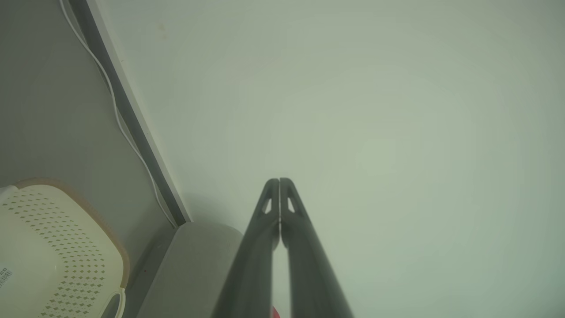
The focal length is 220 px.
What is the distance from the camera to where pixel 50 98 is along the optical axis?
44.7cm

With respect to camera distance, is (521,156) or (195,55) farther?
(521,156)

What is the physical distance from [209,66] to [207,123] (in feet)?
0.551

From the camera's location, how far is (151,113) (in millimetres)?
661

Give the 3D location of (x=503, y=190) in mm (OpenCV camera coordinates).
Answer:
(779, 81, 727)

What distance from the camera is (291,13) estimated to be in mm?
500

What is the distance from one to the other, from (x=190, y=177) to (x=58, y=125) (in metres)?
0.401

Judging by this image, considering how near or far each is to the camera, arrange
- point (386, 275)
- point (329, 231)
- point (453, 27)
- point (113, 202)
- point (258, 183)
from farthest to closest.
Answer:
point (386, 275) > point (329, 231) > point (258, 183) > point (113, 202) > point (453, 27)

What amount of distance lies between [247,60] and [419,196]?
0.744 metres

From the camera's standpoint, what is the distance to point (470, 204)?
2.529 ft

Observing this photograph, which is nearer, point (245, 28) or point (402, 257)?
point (245, 28)

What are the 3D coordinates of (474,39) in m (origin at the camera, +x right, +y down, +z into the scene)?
(0.467, -0.315, 0.499)

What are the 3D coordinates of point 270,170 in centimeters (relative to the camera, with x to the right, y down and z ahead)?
(-4.6, 1.0, 75.9)

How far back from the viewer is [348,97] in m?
0.600

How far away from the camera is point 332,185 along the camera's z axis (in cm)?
77.8

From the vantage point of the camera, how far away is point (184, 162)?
2.498 feet

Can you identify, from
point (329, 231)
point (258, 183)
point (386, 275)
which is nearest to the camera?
point (258, 183)

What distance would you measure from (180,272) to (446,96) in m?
0.895

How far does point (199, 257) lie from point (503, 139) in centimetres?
100.2

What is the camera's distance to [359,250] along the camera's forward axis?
0.973 metres

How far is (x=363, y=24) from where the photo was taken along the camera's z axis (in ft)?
1.644

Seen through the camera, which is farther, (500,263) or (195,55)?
(500,263)

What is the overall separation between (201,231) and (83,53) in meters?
0.607
